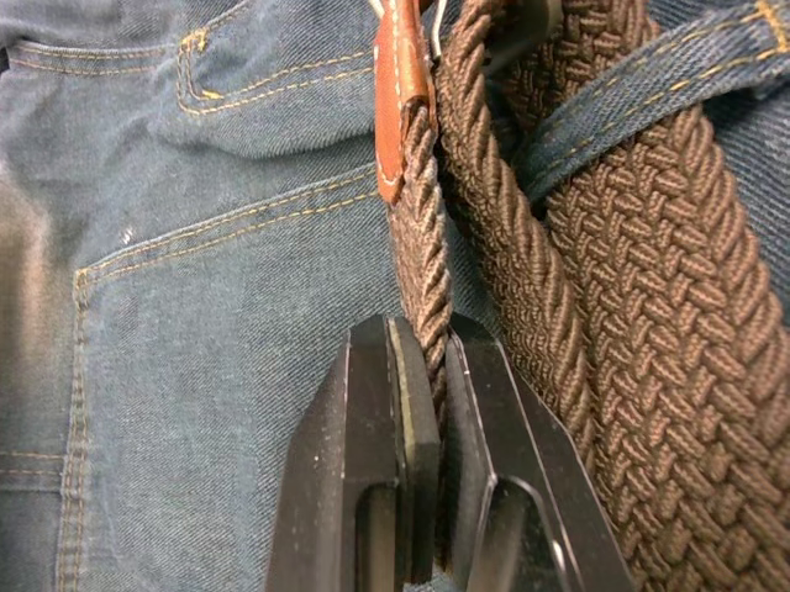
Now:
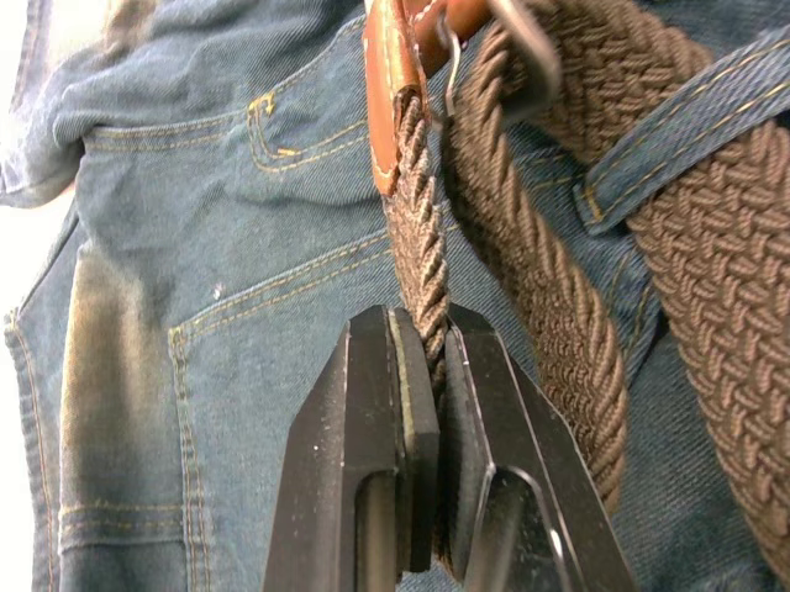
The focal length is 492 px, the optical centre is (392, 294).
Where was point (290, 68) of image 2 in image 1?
[228, 3]
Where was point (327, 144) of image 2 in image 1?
[250, 91]
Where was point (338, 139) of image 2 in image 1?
[261, 87]
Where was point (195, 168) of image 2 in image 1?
[121, 100]
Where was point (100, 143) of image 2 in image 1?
[25, 59]
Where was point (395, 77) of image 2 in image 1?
moved
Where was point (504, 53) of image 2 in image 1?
moved
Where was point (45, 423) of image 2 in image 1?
out of view
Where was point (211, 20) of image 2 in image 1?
out of view
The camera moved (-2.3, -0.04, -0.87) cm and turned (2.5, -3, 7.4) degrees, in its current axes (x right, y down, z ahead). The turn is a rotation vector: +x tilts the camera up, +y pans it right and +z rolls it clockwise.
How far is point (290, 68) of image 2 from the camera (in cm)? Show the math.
Match in image 1: (228, 3)
Lens distortion: small
Corrected for the turn = (228, 3) rotated by (-2.5, 3, -7.4) degrees = (226, 57)
Shift in x = 226 - 290 = -64 px
Pixels from centre = 226 - 392 = -166 px
Depth = (focal length * move right - pixels from centre * move ahead) / shift = (492 * (-2.3) - (-166) * (-0.87)) / (-64) = (-1131.6 - 144.42) / (-64) = -1276.02 / (-64) = 19.9 cm
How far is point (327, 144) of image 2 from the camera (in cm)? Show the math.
Match in image 1: (250, 91)
Lens distortion: small
Corrected for the turn = (250, 91) rotated by (-2.5, 3, -7.4) degrees = (257, 136)
Shift in x = 257 - 327 = -70 px
Pixels from centre = 257 - 392 = -135 px
Depth = (focal length * move right - pixels from centre * move ahead) / shift = (492 * (-2.3) - (-135) * (-0.87)) / (-70) = (-1131.6 - 117.45) / (-70) = -1249.05 / (-70) = 17.8 cm
